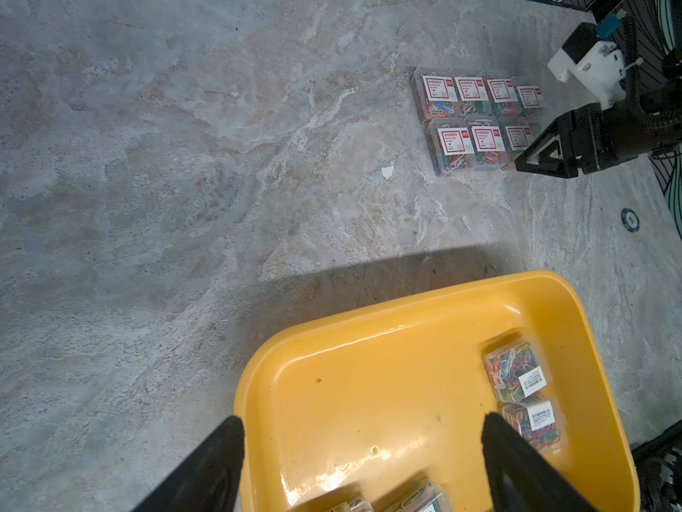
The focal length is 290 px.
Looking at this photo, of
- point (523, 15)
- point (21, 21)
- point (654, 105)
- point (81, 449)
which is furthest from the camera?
point (523, 15)

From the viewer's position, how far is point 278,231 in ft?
0.998

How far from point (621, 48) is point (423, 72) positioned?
0.212 meters

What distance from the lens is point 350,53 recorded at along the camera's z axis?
0.377 metres

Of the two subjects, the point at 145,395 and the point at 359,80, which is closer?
the point at 145,395

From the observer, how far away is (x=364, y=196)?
33.5 cm

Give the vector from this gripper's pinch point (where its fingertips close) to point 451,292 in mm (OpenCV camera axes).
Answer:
(92, -22, 157)

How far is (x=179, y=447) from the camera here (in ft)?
0.797

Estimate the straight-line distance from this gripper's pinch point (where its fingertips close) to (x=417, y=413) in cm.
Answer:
22.6

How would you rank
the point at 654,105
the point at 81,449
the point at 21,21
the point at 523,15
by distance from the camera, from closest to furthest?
the point at 81,449
the point at 654,105
the point at 21,21
the point at 523,15

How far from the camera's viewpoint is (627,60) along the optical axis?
0.895 feet

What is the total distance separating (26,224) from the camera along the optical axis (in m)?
0.257

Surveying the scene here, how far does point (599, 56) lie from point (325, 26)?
12.57 inches

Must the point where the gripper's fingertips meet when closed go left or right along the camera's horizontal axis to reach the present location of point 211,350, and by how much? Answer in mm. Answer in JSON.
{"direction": "left", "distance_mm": 123}

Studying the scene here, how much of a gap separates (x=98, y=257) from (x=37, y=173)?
0.085 metres

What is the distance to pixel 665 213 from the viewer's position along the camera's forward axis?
18.30 inches

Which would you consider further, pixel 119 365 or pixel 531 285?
pixel 531 285

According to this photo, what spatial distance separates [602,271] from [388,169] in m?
0.353

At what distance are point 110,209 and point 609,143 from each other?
49.5 centimetres

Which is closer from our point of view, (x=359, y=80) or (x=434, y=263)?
(x=434, y=263)

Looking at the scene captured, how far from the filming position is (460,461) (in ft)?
0.928

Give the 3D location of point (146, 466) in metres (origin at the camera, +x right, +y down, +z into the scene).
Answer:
(-0.152, 0.155, 0.236)

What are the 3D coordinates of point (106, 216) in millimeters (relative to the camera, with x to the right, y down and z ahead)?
(-207, -33, 272)

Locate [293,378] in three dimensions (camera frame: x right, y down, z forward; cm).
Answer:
(-4.3, 10.7, 27.0)

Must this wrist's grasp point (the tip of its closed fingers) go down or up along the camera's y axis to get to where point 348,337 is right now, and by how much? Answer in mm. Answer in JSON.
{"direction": "down", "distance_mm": 24}

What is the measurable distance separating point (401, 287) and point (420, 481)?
17.9 centimetres

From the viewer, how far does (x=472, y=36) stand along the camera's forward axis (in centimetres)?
44.1
